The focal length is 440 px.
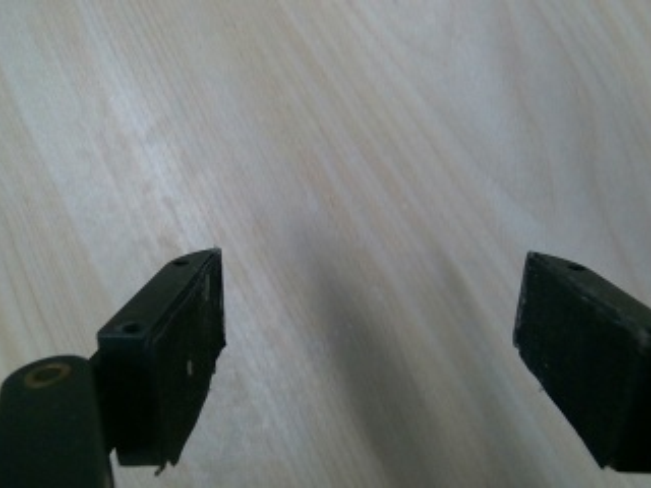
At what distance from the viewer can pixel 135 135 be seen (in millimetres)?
143

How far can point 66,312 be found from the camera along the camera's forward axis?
0.143 metres

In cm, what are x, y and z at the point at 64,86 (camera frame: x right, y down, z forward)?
(-8.7, -5.2, 14.6)

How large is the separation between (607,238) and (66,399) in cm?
13.8

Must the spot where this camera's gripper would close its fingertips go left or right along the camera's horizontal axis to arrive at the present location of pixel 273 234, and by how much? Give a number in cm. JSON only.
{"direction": "left", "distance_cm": 2.5}

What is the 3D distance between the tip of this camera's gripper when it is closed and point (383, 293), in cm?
2.5

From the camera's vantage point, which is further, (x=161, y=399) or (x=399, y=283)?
(x=399, y=283)

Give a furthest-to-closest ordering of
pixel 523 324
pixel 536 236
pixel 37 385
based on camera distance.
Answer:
pixel 536 236
pixel 523 324
pixel 37 385

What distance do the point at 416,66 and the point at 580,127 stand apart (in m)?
0.052

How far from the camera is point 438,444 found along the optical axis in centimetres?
13.2

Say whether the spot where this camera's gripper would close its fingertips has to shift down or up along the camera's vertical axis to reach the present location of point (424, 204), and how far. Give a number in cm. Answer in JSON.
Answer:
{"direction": "up", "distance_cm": 1.8}

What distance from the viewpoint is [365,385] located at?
0.440ft

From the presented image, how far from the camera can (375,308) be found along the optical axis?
0.441ft

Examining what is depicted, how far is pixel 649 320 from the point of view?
0.065 m

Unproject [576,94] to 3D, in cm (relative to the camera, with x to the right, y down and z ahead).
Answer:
(7.5, -4.5, 13.1)

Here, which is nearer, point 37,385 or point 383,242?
point 37,385

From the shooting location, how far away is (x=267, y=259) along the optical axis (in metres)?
0.138

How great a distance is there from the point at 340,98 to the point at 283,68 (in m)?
0.021

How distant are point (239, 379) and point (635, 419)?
104 mm

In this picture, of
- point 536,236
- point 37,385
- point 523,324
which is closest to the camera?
point 37,385

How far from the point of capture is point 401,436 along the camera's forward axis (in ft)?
0.435

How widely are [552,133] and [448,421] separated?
9.2cm

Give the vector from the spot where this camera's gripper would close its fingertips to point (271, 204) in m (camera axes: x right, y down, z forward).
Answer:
(-0.026, -0.019, 0.026)

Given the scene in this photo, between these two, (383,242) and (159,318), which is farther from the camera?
(383,242)

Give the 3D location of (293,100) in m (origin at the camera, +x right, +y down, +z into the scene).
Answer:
(-0.010, -0.045, 0.138)

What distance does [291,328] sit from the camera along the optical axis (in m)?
0.136

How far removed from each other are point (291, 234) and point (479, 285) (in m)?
0.058
